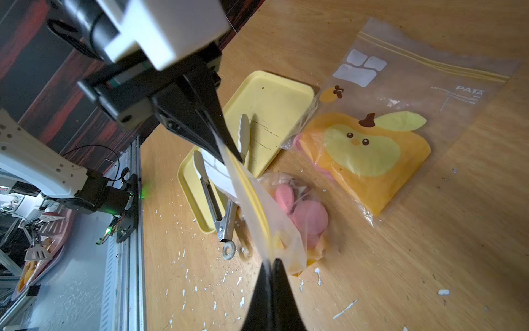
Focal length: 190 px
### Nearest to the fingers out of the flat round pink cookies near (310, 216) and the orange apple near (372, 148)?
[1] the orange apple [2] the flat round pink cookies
2

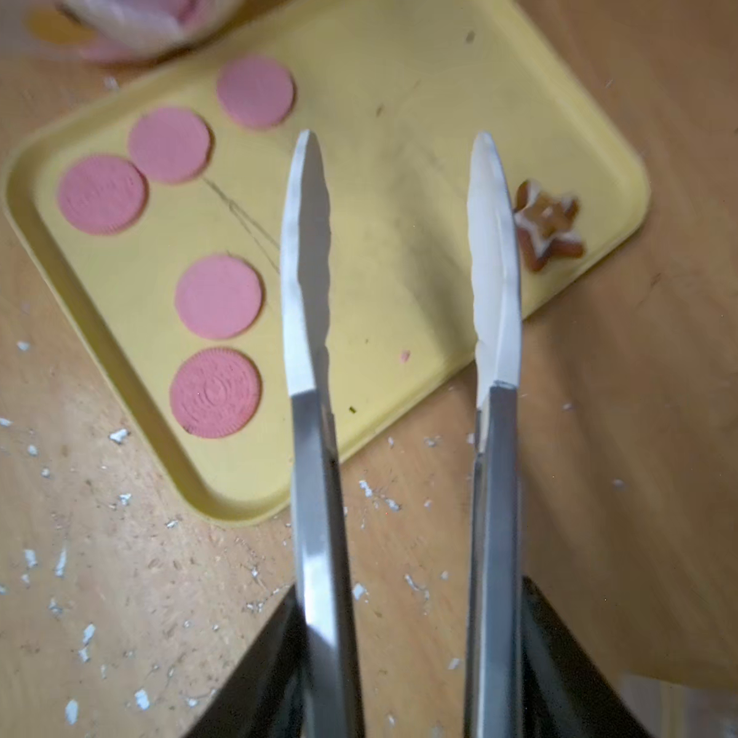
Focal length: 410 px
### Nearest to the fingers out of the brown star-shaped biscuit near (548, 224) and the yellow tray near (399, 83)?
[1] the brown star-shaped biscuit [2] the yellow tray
1

